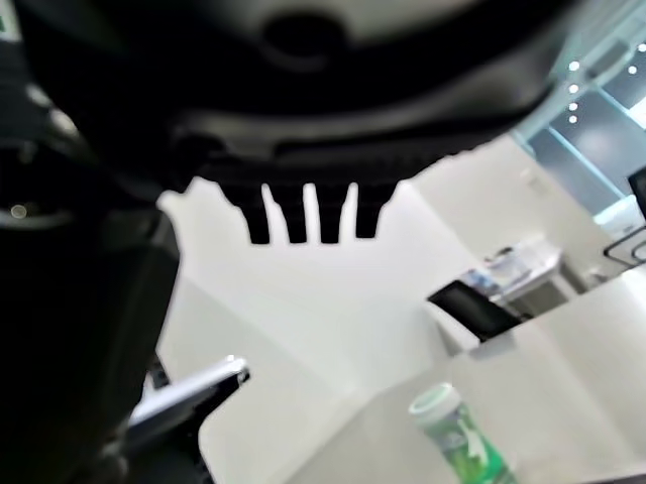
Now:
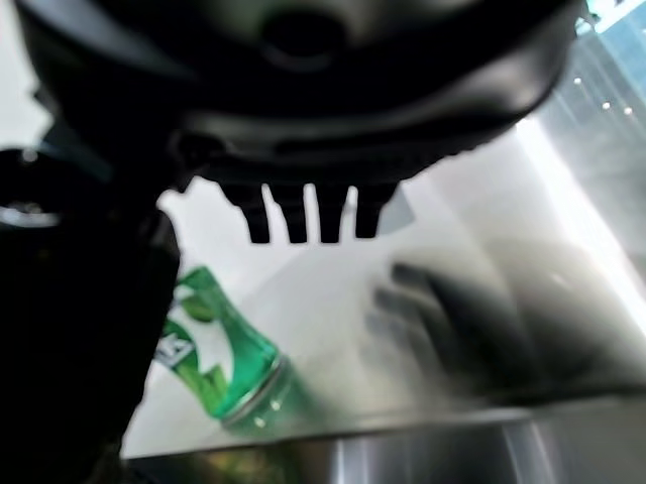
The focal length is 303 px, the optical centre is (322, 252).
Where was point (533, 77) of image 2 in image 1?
on the gripper
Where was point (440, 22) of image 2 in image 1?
on the gripper
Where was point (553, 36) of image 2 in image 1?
on the gripper
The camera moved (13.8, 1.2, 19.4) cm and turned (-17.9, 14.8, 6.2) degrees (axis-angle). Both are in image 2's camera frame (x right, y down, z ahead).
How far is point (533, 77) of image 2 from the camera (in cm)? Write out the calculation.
Same point in image 1: it moves with the camera, so can't triangulate
Depth by eye: about 5.1 cm
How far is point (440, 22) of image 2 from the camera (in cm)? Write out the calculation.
Same point in image 1: it moves with the camera, so can't triangulate
Depth by eye: about 4.2 cm
